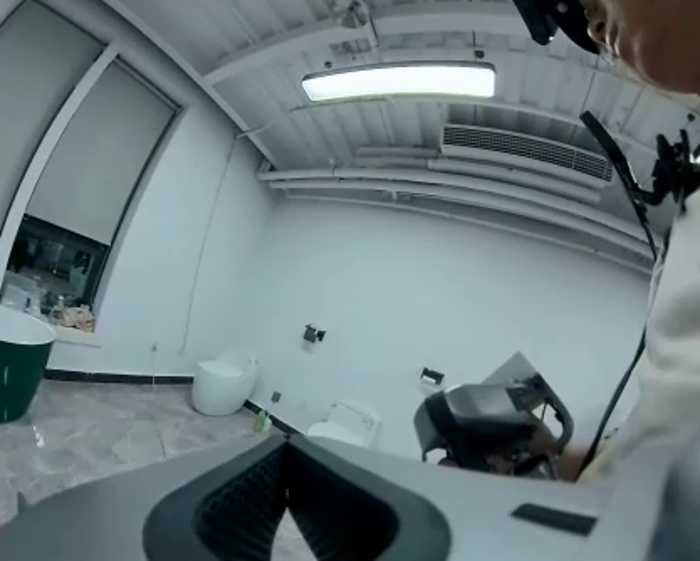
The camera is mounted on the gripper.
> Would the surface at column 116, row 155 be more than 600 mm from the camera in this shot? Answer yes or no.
yes
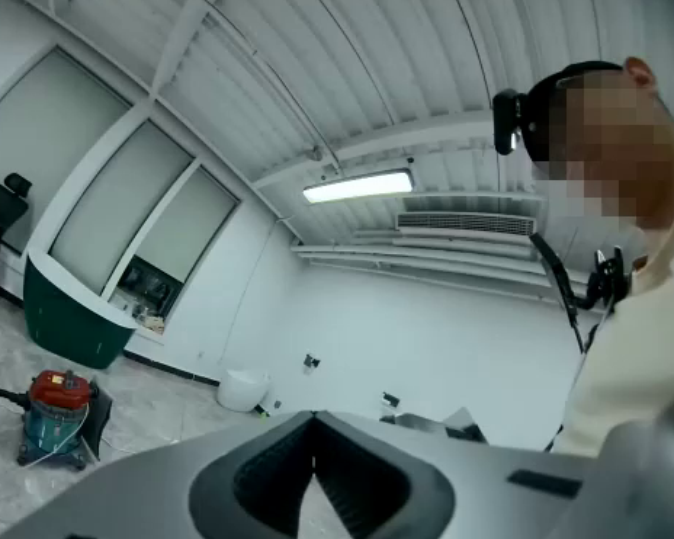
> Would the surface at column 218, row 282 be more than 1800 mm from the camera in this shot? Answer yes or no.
yes
